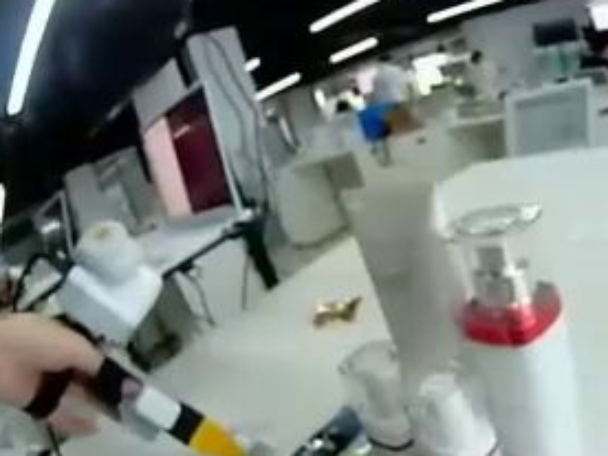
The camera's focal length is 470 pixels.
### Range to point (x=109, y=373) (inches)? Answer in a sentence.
In this image, the depth of point (x=109, y=373) is roughly 11.6 inches.

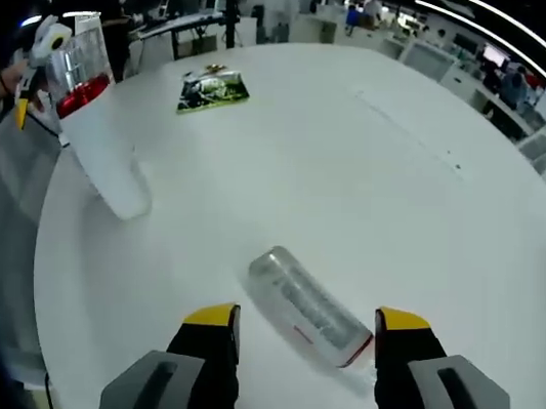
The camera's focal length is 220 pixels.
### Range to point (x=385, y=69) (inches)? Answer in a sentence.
In this image, the depth of point (x=385, y=69) is roughly 20.7 inches.

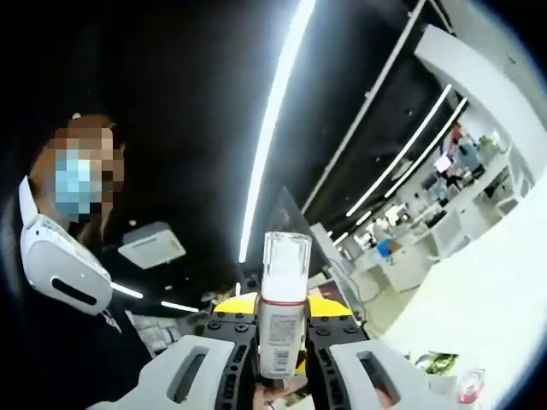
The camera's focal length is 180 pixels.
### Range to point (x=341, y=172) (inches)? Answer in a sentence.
In this image, the depth of point (x=341, y=172) is roughly 148.2 inches.

